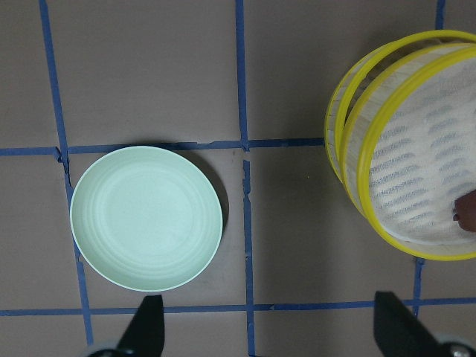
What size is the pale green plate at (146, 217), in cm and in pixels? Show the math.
True size ≈ 19.8 cm
Edges: (70, 219), (222, 219)
Size in pixels = 222 − 70 = 152 px
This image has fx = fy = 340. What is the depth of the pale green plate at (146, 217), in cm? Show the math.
Distance = focal length × true size / size in pixels = 340 × 19.8 / 152 = 44.3 cm
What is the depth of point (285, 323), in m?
0.51
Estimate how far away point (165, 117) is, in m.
0.45
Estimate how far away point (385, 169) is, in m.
0.37
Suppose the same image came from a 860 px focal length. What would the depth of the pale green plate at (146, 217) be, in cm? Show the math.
Distance = focal length × true size / size in pixels = 860 × 19.8 / 152 = 112.0 cm
